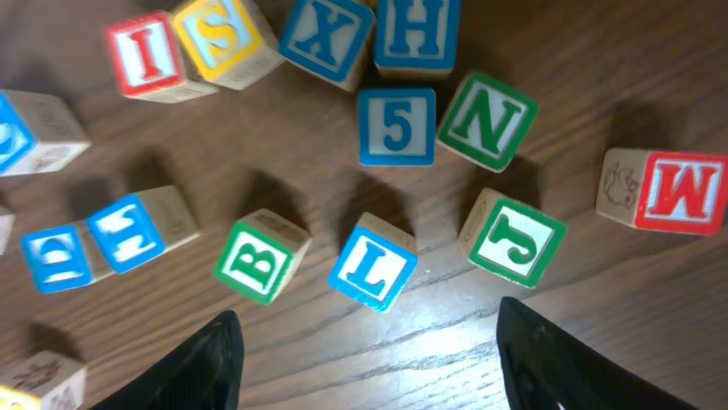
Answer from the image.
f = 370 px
Suppose the wooden block at pixel (266, 246) and the blue block at pixel (398, 121) swapped spots. In the image, which side of the blue block at pixel (398, 121) would the wooden block at pixel (266, 246) then be on: left or right? -> right
If the photo is rotated 90 degrees clockwise, which ends up farther left: the yellow block at pixel (221, 38) or the blue block at pixel (398, 121)? -> the blue block
Nudge the yellow block at pixel (221, 38) a little rightward in the picture: are the blue block at pixel (398, 121) and the yellow block at pixel (221, 38) then further apart or closer together? -> closer together
